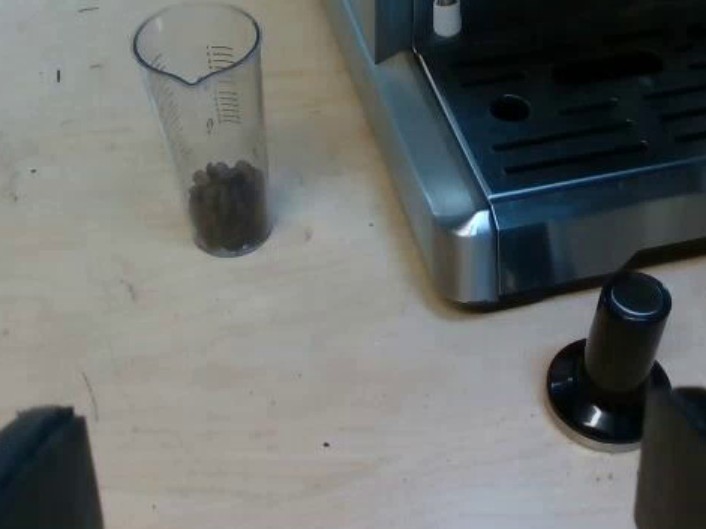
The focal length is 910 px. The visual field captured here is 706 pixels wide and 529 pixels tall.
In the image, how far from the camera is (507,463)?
366 mm

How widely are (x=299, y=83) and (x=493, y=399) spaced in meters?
0.235

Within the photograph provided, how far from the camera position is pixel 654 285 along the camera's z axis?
335 mm

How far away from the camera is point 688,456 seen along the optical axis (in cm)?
10.4

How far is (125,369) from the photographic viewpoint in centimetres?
39.9

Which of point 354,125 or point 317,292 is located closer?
point 317,292

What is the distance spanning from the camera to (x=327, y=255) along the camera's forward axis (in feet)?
1.445

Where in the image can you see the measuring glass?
(207,126)

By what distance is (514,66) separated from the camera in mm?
443

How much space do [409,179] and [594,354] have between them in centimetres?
11.8

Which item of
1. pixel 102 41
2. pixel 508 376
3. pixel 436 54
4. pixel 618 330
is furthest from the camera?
pixel 102 41

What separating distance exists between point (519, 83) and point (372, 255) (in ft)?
0.354

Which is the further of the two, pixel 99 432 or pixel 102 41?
pixel 102 41

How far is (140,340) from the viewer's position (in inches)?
16.10

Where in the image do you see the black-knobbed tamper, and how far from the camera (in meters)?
(621,351), 0.338 meters

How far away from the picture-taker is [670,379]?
0.391m

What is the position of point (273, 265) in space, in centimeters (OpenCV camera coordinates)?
(-3.8, 0.1, 43.7)

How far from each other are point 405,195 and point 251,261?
8.1 cm

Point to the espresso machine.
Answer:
[447, 201]

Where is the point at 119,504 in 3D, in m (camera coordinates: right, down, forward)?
(-0.092, 0.094, 0.357)
